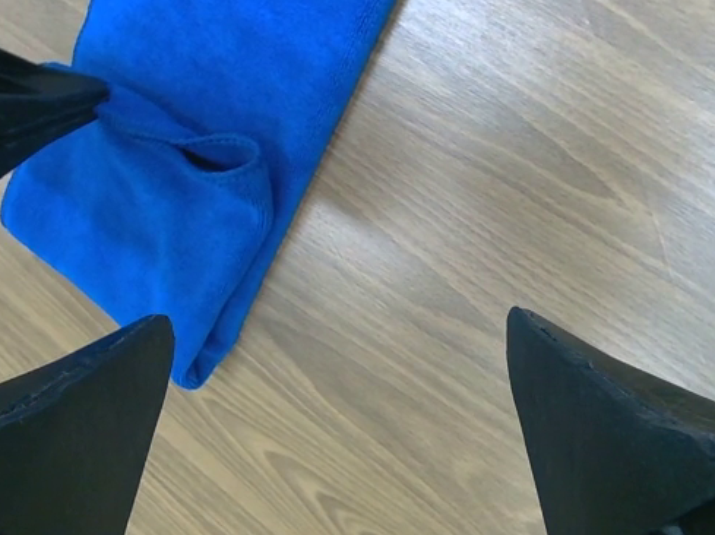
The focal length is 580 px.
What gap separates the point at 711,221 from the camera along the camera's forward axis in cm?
20.5

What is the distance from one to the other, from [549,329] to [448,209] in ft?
0.399

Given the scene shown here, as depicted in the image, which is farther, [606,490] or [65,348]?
[65,348]

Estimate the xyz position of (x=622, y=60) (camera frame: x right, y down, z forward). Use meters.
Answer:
(0.095, -0.074, 0.203)

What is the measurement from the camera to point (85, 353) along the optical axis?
11.3 cm

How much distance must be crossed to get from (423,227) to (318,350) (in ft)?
0.274

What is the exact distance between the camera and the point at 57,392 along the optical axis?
0.309ft

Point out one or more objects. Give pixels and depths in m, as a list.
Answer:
- blue towel (255, 27): 0.252 m

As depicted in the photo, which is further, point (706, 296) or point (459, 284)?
point (459, 284)

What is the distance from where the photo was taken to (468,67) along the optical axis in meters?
0.225

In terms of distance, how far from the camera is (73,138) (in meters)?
0.295

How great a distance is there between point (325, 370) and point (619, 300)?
0.454 ft

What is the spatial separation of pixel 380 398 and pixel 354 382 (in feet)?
0.049

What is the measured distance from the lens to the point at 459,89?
22.9 cm

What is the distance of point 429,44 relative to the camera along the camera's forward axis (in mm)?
229

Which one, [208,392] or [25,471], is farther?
[208,392]

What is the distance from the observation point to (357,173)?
0.835ft

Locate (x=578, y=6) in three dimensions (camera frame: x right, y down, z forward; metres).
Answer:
(0.080, -0.094, 0.205)
